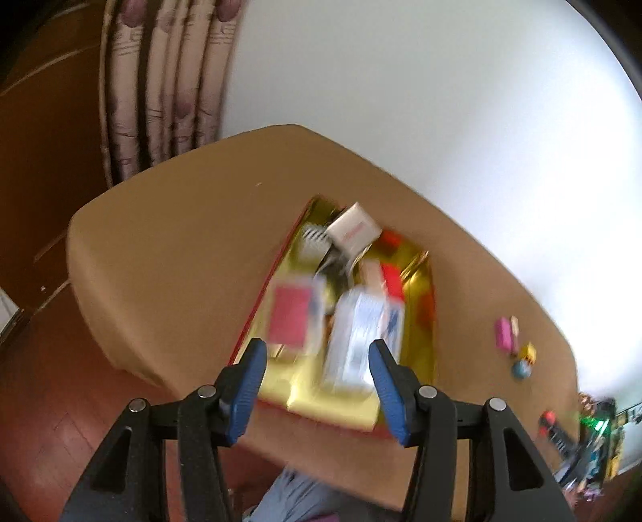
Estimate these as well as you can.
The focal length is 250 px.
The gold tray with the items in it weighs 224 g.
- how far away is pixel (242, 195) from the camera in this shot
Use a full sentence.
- Pixel (242, 195) appears at a camera distance of 35 cm.
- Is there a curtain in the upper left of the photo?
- Yes, a patterned curtain hangs there.
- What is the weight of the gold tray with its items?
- 224 g.
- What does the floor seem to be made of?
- It seems to be made of reddish-brown wood.
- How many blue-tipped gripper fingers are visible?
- Two.
